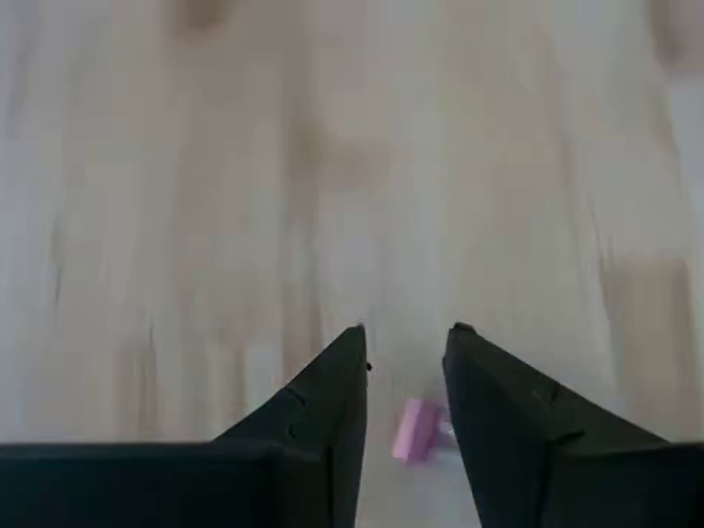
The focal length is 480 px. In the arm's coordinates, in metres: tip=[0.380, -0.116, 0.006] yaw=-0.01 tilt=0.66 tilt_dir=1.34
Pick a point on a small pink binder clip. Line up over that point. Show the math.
Small pink binder clip: at (414, 430)
Where the gripper would land: (398, 358)
Error right in the image ≈ 0.002 m
Error up in the image ≈ -0.018 m
Image right, in the arm's axes = (cos(yaw), sin(yaw)) = (cos(-0.01), sin(-0.01)) = (1.000, -0.010)
Image up, in the arm's axes = (-sin(yaw), cos(yaw)) = (0.010, 1.000)
Move = error right · image right + error up · image up = 0.002 · (1.000, -0.010) + (-0.018) · (0.010, 1.000) = (0.002, -0.018) m
Goal = tip + move = (0.380, -0.116) + (0.002, -0.018) = (0.382, -0.134) m
Length of the move = √(0.002² + (-0.018)²) = 0.018 m
Lined up before moving (within 0.02 m)? 0.018 < 0.02, so yes
